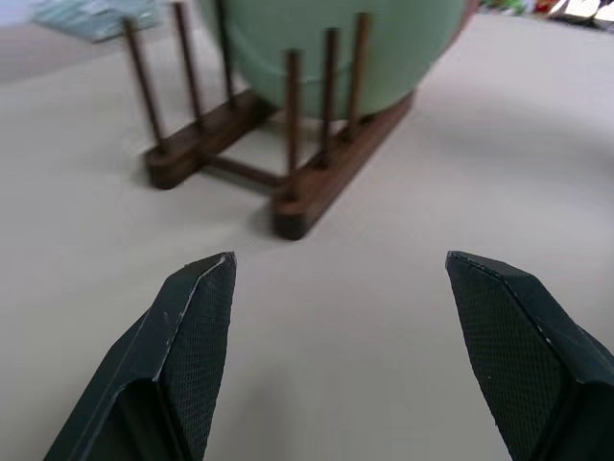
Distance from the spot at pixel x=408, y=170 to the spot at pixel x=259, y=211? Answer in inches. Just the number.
4.4
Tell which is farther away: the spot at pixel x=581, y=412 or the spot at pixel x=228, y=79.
spot at pixel x=228, y=79
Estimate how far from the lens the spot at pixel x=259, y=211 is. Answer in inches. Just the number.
8.9
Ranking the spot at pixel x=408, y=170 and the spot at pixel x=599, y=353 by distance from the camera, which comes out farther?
spot at pixel x=408, y=170
